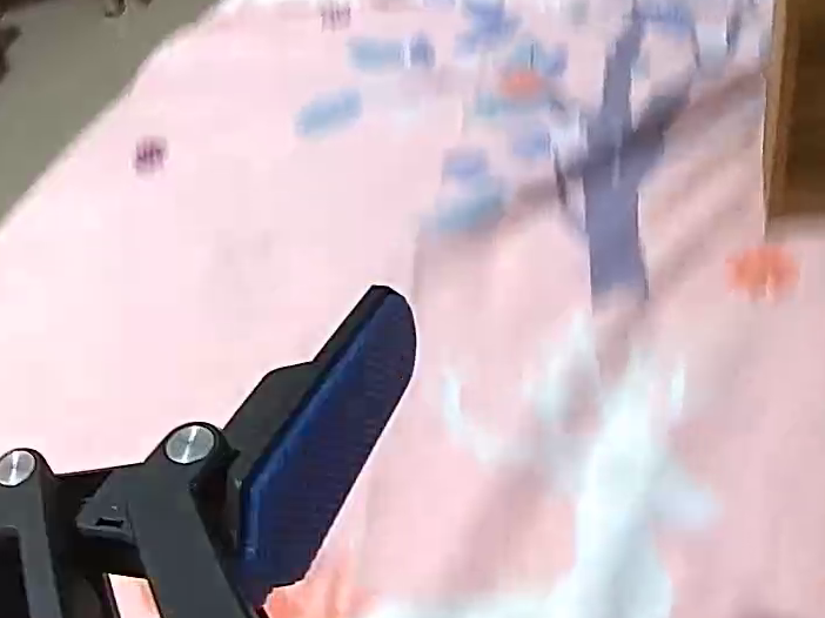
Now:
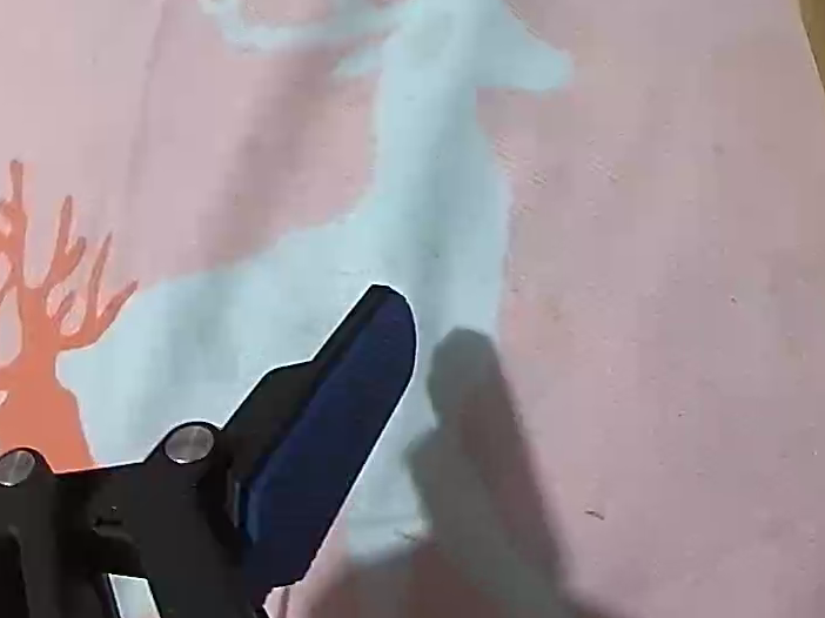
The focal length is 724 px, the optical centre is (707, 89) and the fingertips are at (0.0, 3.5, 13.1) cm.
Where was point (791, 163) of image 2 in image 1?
out of view
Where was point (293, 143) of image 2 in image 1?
[509, 531]
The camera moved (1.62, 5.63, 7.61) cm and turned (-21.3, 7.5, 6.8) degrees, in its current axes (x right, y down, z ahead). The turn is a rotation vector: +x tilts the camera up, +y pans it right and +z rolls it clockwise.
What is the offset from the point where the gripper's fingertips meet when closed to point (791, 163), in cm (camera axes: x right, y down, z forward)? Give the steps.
In image 1: out of view, so can't triangulate
Estimated depth ≈ 14.6 cm
Right of the camera = (x - centre x) · depth / focal length = (791 - 707) · 14.6 / 724 = 1.7 cm
Down from the camera = (y - centre y) · depth / focal length = (163 - 89) · 14.6 / 724 = 1.5 cm
From the fingertips = (right, down, depth) - fingertips = (1.7, 1.5, 14.6) - (0.0, 3.5, 13.1) = (1.7, -2.0, 1.5) cm
Between the fingers? no
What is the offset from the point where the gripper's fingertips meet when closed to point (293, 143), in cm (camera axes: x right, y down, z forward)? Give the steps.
In image 1: (509, 531)
Lens distortion: too large to triangulate
Estimated depth ≈ 14.0 cm
Right of the camera ≈ -9.1 cm
Down from the camera ≈ 1.2 cm
From the fingertips = (right, down, depth) - fingertips = (-9.1, 1.2, 14.0) - (0.0, 3.5, 13.1) = (-9.1, -2.3, 0.9) cm
Between the fingers? no
